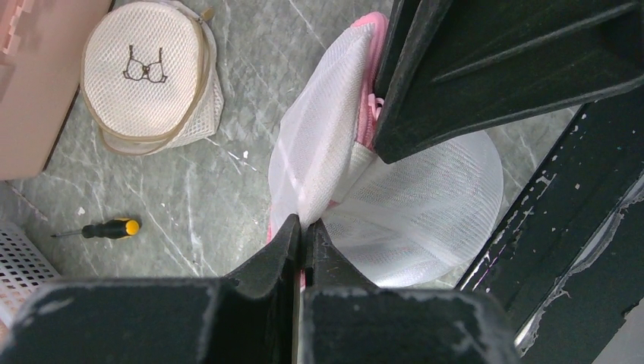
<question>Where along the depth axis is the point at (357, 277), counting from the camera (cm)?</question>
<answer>~8.0 centimetres</answer>
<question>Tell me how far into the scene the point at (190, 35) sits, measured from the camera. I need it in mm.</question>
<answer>~344 millimetres</answer>
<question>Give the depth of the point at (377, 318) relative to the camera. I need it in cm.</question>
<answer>~3.2 centimetres</answer>
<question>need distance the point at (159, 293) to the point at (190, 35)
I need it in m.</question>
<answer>~0.374 metres</answer>
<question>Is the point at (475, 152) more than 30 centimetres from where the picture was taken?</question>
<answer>no</answer>
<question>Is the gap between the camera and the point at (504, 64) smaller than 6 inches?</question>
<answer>yes</answer>
